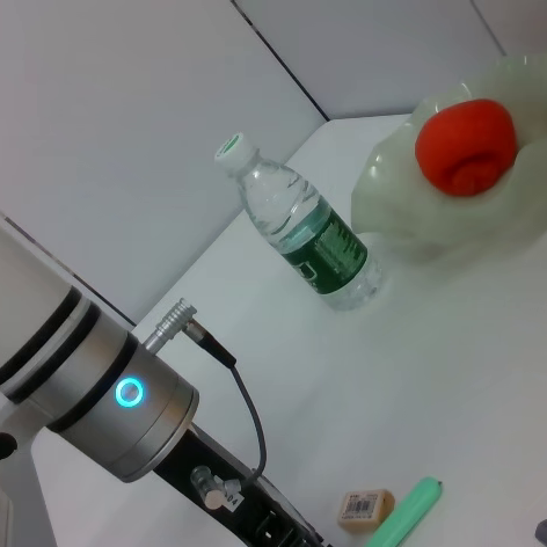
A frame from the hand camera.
Which of these is longer in real life, the bottle or the tan eraser?

The bottle

Does the width of the orange located at (465, 140) fall short of 4.5 cm? Reply YES or NO.

NO

What is the camera-frame offset (left/right, up/down, forward/back) of the glue stick located at (402, 518) relative to the fruit plate located at (484, 214)? Measure in centimetres.

Left by 8.1 cm; down by 18.8 cm; back by 12.9 cm

